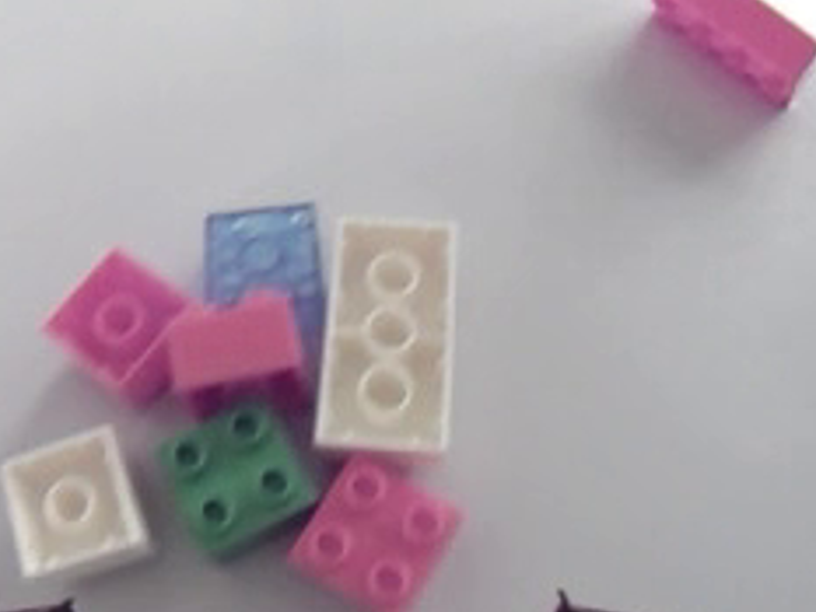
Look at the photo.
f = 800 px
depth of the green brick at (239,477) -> I'd say 192 millimetres.
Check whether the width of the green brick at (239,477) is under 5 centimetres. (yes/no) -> yes
